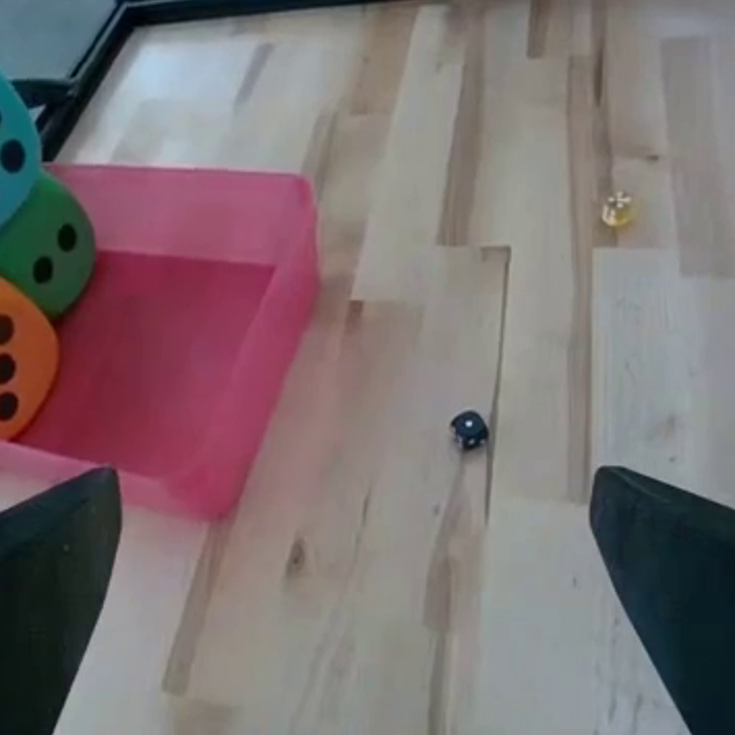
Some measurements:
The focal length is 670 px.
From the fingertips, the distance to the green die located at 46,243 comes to 347 millimeters.
